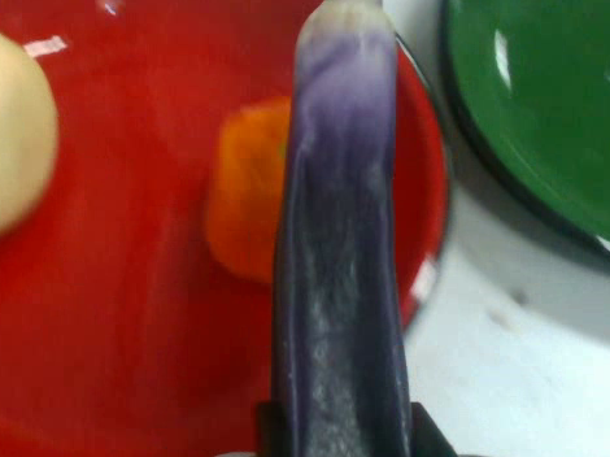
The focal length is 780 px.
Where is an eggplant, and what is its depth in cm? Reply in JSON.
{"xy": [340, 375], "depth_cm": 16.9}
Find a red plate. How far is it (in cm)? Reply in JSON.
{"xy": [86, 355], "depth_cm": 30.5}
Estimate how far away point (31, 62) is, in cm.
29.6
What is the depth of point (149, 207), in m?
0.323
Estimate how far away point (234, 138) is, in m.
0.263
